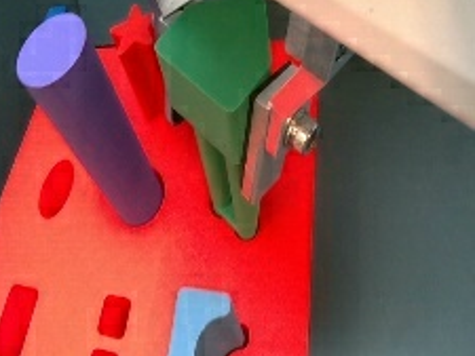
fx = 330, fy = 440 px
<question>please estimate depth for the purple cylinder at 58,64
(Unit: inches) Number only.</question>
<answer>5.5</answer>
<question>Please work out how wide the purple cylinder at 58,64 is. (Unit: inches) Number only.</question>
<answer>1.3</answer>
